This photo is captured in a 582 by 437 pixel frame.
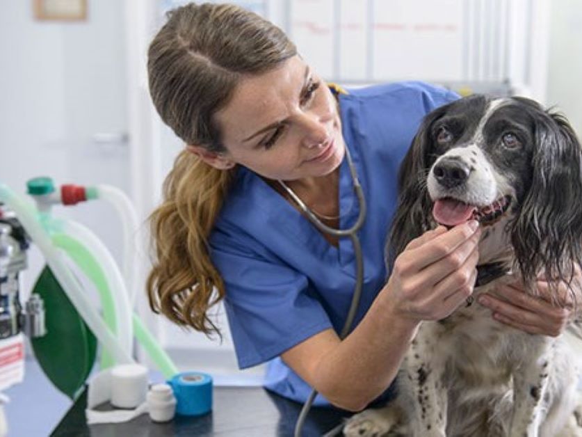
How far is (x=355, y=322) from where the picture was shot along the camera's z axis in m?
1.49

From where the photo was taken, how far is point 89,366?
2.09 meters

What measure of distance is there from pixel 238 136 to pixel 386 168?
32 cm

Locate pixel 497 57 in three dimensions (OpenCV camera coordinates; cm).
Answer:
(77, -60, 312)

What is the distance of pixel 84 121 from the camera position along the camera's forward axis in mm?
3629

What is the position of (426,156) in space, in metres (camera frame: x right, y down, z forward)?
(0.21, -0.09, 1.27)

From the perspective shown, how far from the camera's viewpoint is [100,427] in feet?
5.11

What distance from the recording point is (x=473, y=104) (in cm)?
123

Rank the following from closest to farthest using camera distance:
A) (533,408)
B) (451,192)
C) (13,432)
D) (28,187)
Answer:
(451,192), (533,408), (28,187), (13,432)

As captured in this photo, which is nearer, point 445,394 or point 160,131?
point 445,394

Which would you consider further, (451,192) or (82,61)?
(82,61)

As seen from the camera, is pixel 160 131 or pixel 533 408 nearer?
pixel 533 408

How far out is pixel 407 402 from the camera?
1.46 meters

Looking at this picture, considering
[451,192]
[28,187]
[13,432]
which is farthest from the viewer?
[13,432]

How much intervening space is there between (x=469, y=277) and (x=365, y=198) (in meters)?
0.43

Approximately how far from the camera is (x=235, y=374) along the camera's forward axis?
3.22 meters

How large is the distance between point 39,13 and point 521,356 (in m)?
2.87

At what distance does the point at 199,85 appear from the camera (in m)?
1.26

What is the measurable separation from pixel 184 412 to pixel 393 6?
6.55ft

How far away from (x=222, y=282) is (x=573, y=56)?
4655mm

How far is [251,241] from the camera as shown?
1.48 metres

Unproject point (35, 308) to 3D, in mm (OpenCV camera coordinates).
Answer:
(-581, 205, 1957)

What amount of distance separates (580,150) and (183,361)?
2471mm
